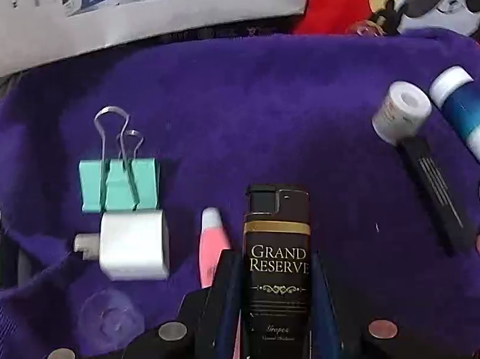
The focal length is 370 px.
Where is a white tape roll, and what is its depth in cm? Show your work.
Position in the image: (405, 106)
Edge pixels: (381, 103), (422, 125)
Apparent span = sqrt((422 - 381)^2 + (125 - 103)^2) = 47 px
True span ≈ 2.9 cm
Distance = focal length * true span / apparent span = 370 * 2.9 / 47 = 22.8 cm
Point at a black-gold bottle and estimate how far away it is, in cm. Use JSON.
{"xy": [275, 298], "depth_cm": 10.9}
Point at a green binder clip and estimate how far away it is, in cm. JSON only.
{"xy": [126, 182], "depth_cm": 17.5}
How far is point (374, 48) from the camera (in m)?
0.24
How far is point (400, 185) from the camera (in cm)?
21.7
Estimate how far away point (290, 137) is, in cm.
22.4
